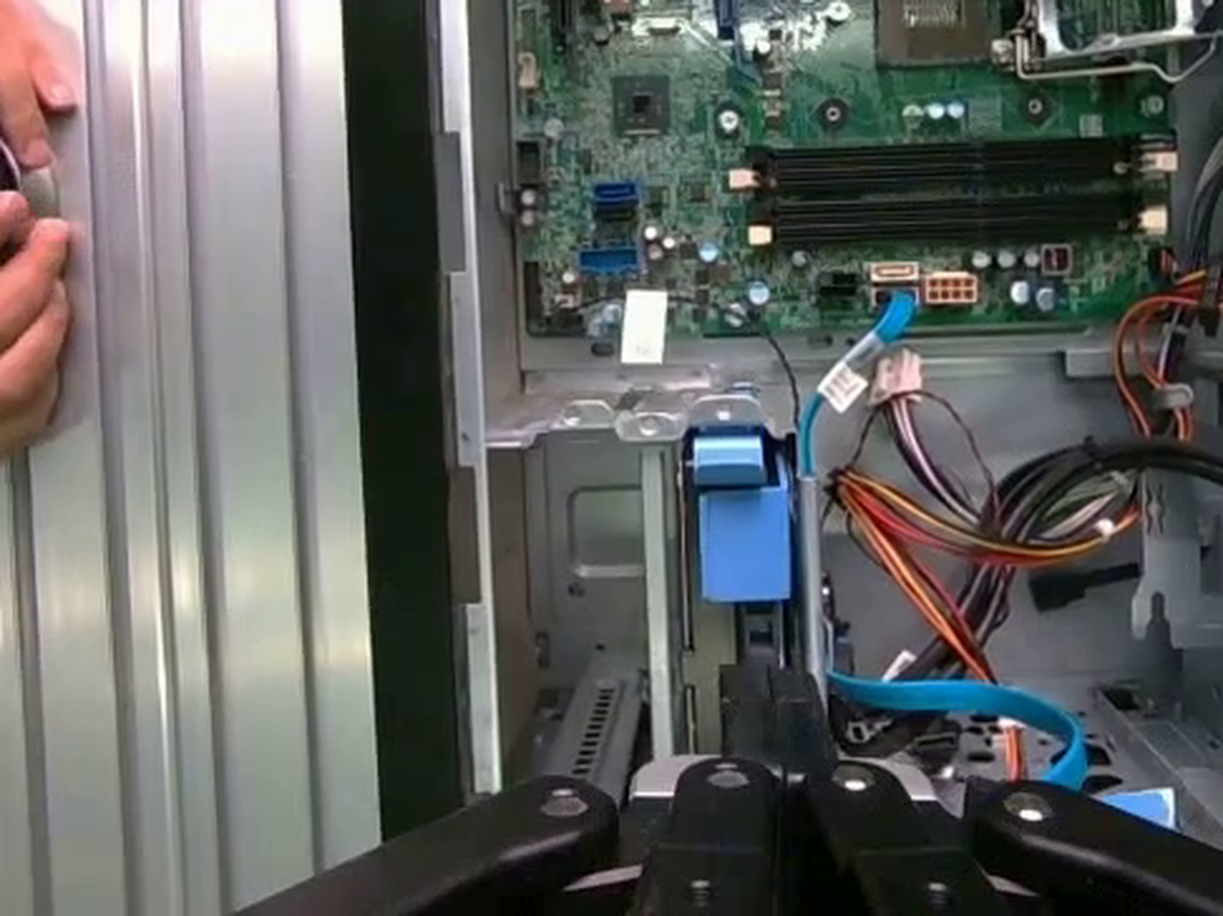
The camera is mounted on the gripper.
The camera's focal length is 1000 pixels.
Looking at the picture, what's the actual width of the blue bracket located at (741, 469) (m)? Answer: The blue bracket located at (741, 469): about 0.021 meters.
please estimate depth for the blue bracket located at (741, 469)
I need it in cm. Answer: It's roughly 23.1 centimeters from the lens.
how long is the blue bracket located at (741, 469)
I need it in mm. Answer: I make the blue bracket located at (741, 469) about 39 millimeters.
